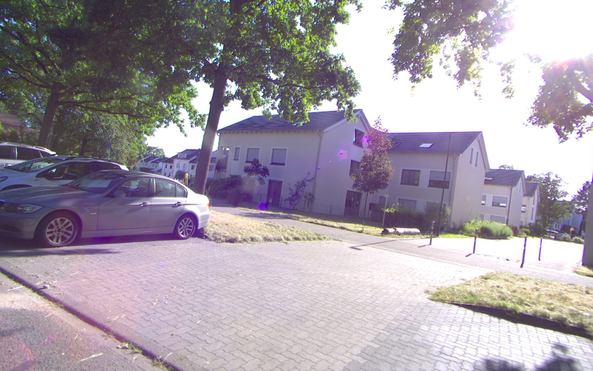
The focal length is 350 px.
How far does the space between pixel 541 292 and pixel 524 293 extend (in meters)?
0.52

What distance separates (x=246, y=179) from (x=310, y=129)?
30.4 feet

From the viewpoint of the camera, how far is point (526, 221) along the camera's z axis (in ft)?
212

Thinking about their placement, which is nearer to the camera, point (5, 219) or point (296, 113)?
point (5, 219)

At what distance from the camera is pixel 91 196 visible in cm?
629

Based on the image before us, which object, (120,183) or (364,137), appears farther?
(364,137)

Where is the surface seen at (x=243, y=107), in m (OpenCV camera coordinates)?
(-2.68, -3.80, 17.40)

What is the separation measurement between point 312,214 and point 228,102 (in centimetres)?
1141

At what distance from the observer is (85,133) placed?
36173 millimetres

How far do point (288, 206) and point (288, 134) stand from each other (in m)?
6.40

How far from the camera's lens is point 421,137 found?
37297 mm

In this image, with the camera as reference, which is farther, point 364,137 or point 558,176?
point 558,176

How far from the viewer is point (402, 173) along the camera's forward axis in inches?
1367

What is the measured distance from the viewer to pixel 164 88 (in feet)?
45.3

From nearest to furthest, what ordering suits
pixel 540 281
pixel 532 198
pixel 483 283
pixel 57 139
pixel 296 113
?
1. pixel 483 283
2. pixel 540 281
3. pixel 296 113
4. pixel 57 139
5. pixel 532 198

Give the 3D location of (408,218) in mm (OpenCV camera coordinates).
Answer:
(7465, 2132, 23150)

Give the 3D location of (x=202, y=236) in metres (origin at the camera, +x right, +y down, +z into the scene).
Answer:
(-2.39, 1.25, 8.73)

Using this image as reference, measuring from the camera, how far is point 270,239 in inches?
385

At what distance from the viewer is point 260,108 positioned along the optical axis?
17962 millimetres

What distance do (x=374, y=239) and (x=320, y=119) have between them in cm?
2085

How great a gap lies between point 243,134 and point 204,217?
28.3 metres

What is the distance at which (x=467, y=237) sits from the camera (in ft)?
85.1

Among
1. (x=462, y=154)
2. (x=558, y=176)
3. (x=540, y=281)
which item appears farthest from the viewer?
(x=558, y=176)
